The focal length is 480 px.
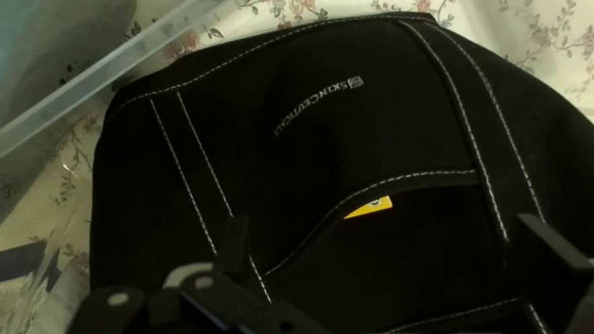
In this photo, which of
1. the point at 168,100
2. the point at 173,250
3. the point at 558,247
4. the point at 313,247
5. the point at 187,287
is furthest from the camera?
the point at 168,100

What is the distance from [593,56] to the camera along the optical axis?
51.4 centimetres

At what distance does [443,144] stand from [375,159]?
1.91 inches

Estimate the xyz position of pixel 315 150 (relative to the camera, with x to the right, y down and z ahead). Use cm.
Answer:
(1.4, -1.2, 36.4)

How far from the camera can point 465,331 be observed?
338mm

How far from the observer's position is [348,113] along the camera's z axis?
36.1 centimetres

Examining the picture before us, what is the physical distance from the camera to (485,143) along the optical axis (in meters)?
0.335

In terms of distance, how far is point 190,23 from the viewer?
0.707ft

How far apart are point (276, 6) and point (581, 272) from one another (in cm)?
40.0

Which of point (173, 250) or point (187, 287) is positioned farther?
point (173, 250)

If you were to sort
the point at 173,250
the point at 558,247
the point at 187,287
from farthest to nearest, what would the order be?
1. the point at 173,250
2. the point at 558,247
3. the point at 187,287

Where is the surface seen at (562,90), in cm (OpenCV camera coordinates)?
(28.8, -8.3, 52.8)

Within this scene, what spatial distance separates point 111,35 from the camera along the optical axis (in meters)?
0.394

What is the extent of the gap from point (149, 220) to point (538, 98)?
1.001ft

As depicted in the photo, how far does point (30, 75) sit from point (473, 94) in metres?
0.286

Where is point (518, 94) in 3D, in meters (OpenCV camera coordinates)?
(0.156, -0.051, 0.343)

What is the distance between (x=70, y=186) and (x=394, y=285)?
1.122ft

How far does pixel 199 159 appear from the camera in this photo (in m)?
0.410

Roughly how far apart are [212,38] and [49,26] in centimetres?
20.6

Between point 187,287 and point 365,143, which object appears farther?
point 365,143

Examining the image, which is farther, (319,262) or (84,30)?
(319,262)

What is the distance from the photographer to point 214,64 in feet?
1.419

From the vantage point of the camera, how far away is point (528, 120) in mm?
334
